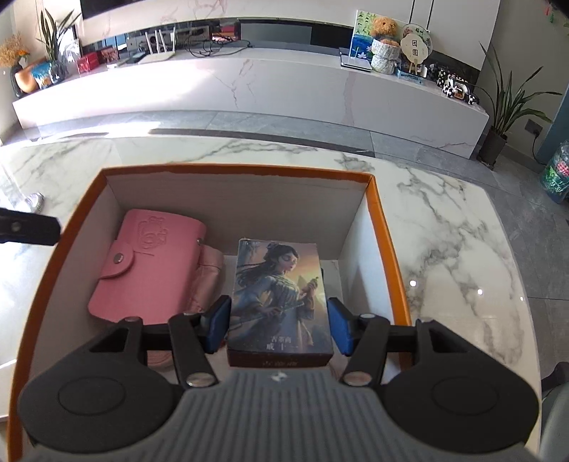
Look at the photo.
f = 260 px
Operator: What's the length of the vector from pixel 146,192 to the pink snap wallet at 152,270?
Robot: Around 6.5 centimetres
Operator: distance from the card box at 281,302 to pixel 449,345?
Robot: Around 7.6 centimetres
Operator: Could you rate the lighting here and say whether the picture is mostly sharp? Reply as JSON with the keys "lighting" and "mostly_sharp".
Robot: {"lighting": "bright", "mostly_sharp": true}
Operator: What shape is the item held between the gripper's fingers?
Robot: A rectangular box
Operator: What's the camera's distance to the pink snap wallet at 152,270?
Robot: Around 19.0 centimetres
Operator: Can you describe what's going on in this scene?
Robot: A black gripper is holding a small box illustrated with a figure in flowing clothes, above an open container with brown edges. A pink case with a snap flap lies inside the container, which sits on a white marble-patterned surface. Behind it is a long white cabinet with various items on top, and a potted plant stands to the right.
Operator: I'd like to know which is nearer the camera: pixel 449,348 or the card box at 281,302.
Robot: Pixel 449,348
